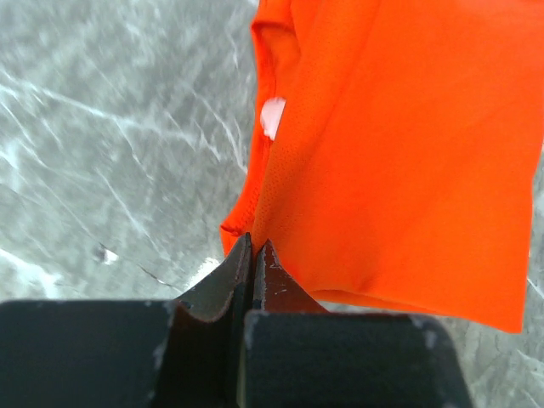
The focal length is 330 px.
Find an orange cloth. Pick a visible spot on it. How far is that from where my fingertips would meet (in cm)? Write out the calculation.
Where the fingertips would meet: pixel (257, 245), depth: about 14.9 cm
Orange cloth: pixel (388, 191), depth: about 20.9 cm
Forward = object depth - fingertip depth = 20.9 - 14.9 = 6.0 cm
Right of the fingertips: about 8.0 cm
Down from the fingertips: about -2.7 cm
Straight-line distance = sqrt(forward^2 + right^2 + down^2) = sqrt(6.0^2 + 8.0^2 + (-2.7)^2) = 10.4 cm
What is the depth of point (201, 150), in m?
0.22
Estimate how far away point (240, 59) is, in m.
0.23
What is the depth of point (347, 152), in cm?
19.6
